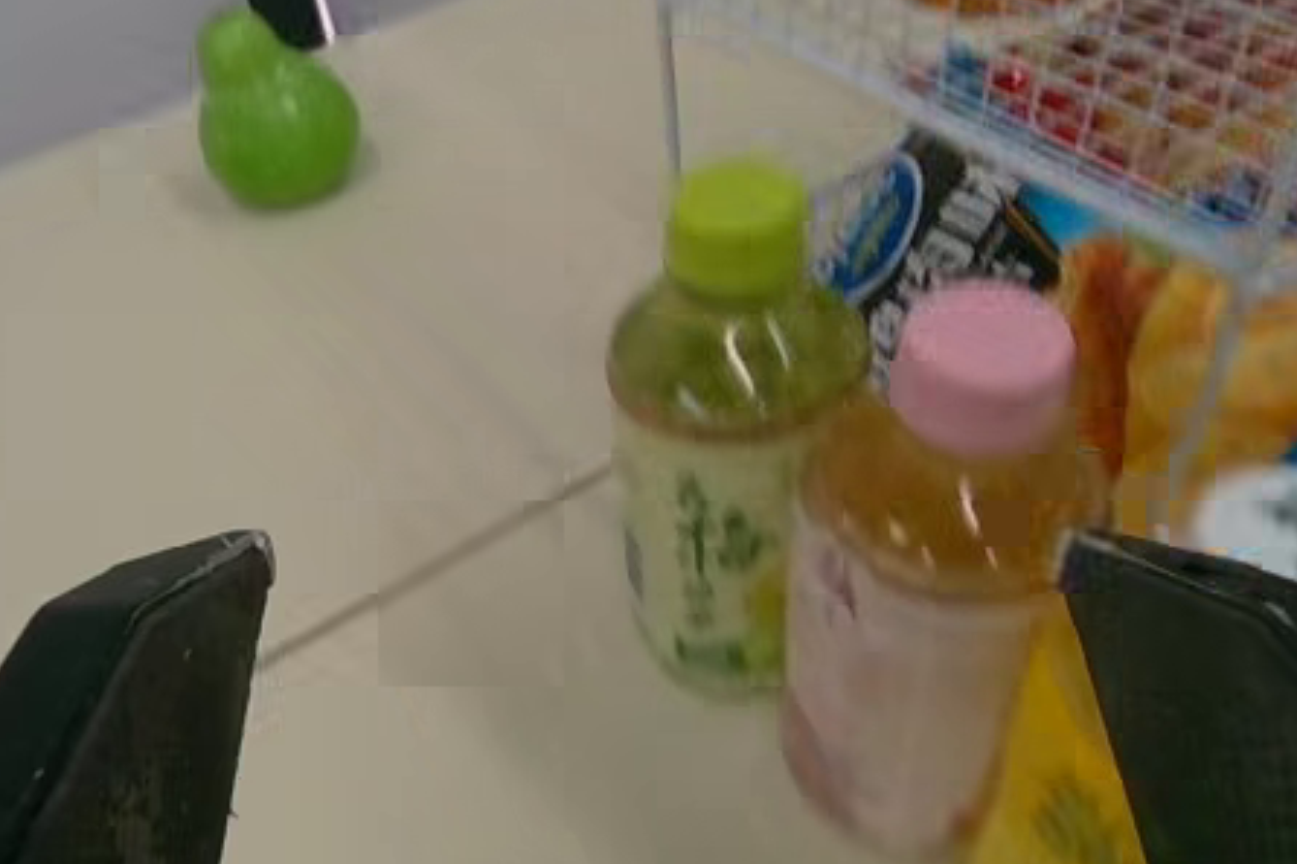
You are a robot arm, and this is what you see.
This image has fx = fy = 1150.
**If the robot must leave behind whichever item appears nearer the top of the photo, which of the pink-capped bottle seen at (943, 490) or the green-capped bottle seen at (734, 350) does it take?**
The pink-capped bottle.

**A helper must lay a rope straight from the camera to one object. Which requires the longest rope, the green-capped bottle seen at (734, 350) or the green pear toy seen at (277, 112)?**
The green pear toy.

**To push the green pear toy seen at (277, 112) off the nearer of the photo's left and right edges, which side of it do I poke, left or right?**
Right.

**Which way would a fan aimed from the green pear toy seen at (277, 112) at the green-capped bottle seen at (734, 350) push the air, right or left as seen by the camera?**
Right.

**If you average the pixel positions of the pink-capped bottle seen at (943, 490) and the green-capped bottle seen at (734, 350), is the result to the right or left of the green-capped bottle seen at (734, 350)?**
Right.

**If this photo were rotated a quarter turn anticlockwise, which part would the pink-capped bottle seen at (943, 490) end up in, bottom or top?**
Top.

